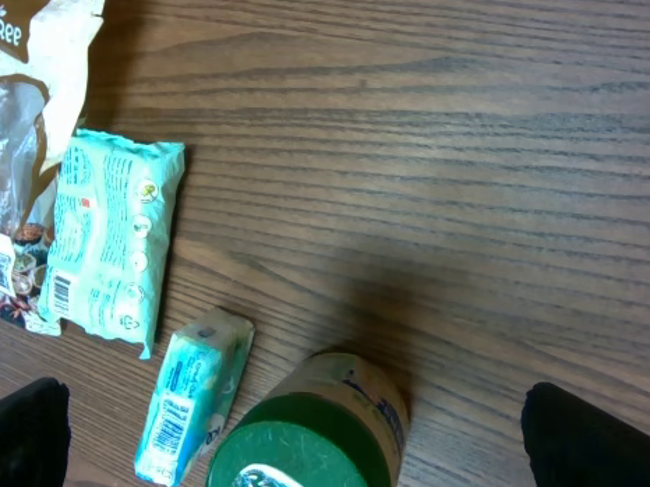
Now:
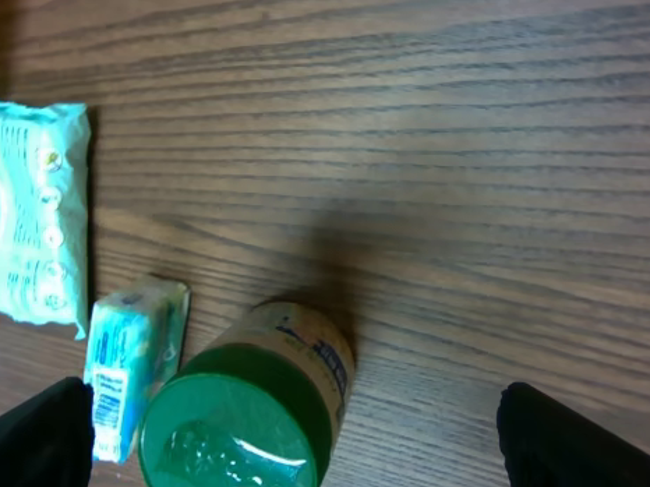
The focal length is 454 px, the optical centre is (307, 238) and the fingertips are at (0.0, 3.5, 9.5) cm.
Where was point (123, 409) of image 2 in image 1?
[184, 437]
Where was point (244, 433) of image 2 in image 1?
[312, 485]
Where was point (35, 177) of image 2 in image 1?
[131, 205]
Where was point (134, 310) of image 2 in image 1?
[208, 344]
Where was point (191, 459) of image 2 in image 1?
out of view
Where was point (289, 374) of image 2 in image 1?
[357, 431]
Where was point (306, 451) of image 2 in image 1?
out of view
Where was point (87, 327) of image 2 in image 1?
[154, 350]
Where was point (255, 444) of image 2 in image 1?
out of view
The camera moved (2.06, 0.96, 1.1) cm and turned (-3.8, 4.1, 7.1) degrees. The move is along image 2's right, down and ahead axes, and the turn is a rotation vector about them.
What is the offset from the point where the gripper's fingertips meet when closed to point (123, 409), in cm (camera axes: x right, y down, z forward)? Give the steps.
Match in image 1: (184, 437)
Lens distortion: small
Corrected for the turn = (184, 437) rotated by (3.8, -4.1, -7.1) degrees = (176, 421)
Disparity in x = 176 - 123 = 53 px
Pixels from centre = 176 - 307 = -131 px
Depth = (focal length * move right - pixels from centre * move ahead) / disparity = (454 * 2.06 - (-131) * 1.1) / 53 = (935.24 - (-144.1)) / 53 = 1079.34 / 53 = 20.4 cm
Right of the camera = (x - centre x) * depth / focal length = (123 - 307) * 20.4 / 454 = -8.3 cm
Down from the camera = (y - centre y) * depth / focal length = (409 - 238) * 20.4 / 454 = 7.7 cm
From the fingertips = (right, down, depth) - fingertips = (-8.3, 7.7, 20.4) - (0.0, 3.5, 9.5) = (-8.3, 4.2, 10.9) cm
Between the fingers? no
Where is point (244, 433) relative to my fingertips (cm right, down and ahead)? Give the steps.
Match in image 1: (312, 485)
Lens distortion: small
Corrected for the turn = (312, 485) rotated by (3.8, -4.1, -7.1) degrees = (308, 447)
Disparity in x = 308 - 244 = 64 px
Pixels from centre = 308 - 307 = 1 px
Depth = (focal length * move right - pixels from centre * move ahead) / disparity = (454 * 2.06 - 1 * 1.1) / 64 = (935.24 - 1.1) / 64 = 934.14 / 64 = 14.6 cm
Right of the camera = (x - centre x) * depth / focal length = (244 - 307) * 14.6 / 454 = -2.0 cm
Down from the camera = (y - centre y) * depth / focal length = (433 - 238) * 14.6 / 454 = 6.3 cm
From the fingertips = (right, down, depth) - fingertips = (-2.0, 6.3, 14.6) - (0.0, 3.5, 9.5) = (-2.0, 2.8, 5.1) cm
Between the fingers? no
